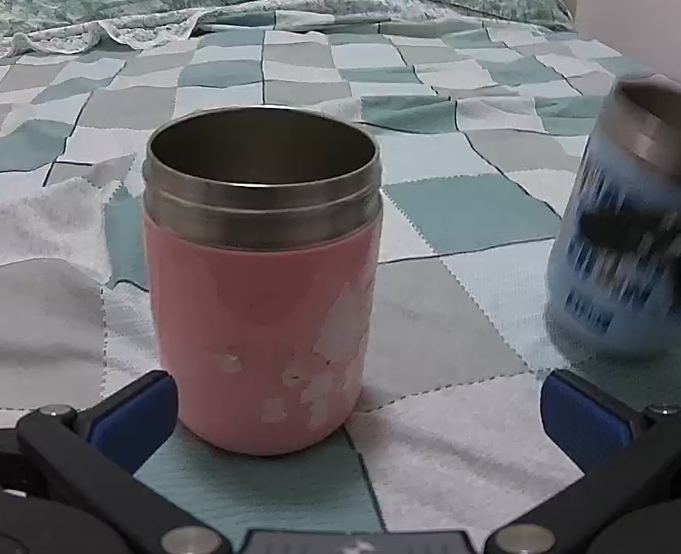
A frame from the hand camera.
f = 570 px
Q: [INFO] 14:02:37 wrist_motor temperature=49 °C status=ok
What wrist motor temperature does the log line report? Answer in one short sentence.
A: The wrist motor temperature is 49 °C.
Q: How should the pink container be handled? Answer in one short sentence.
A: Grip it gently around its sides and keep it upright, since its top is open and its paint is already chipped.
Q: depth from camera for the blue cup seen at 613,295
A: The blue cup seen at 613,295 has a depth from the camera of 213 mm.
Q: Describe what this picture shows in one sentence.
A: A gripper with blue-padded fingers faces a pink metal-rimmed container on a patchwork-style checked cloth, with a blue container off to the right.
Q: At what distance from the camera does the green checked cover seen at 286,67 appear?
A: The green checked cover seen at 286,67 appears at a camera distance of 693 mm.
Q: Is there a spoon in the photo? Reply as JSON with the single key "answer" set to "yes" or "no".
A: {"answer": "no"}
